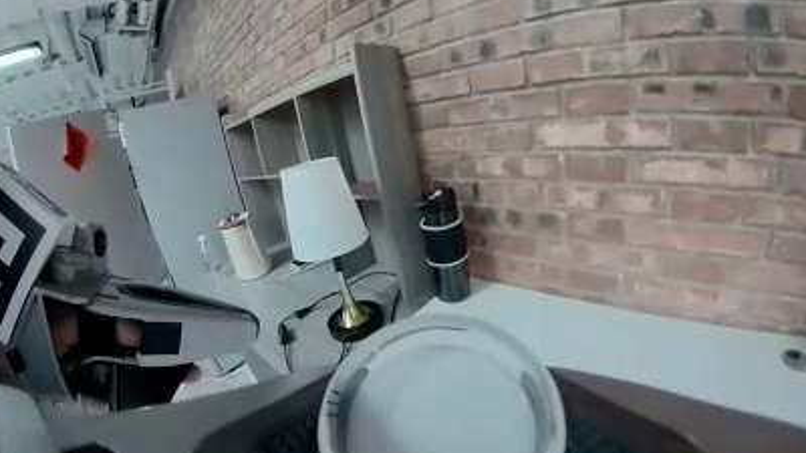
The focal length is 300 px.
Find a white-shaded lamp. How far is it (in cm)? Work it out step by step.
Position in the image: (325, 224)
Endpoints: (298, 258), (361, 244)
Apparent size = √((361 − 298)² + (258 − 244)²) = 65 px
Physical size ≈ 12.2 cm
Depth = focal length × physical size ÷ apparent size = 300 × 12.2 ÷ 65 = 56.3 cm
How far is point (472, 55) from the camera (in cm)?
54.3
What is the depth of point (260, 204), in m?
1.176
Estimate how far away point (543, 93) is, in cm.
49.7
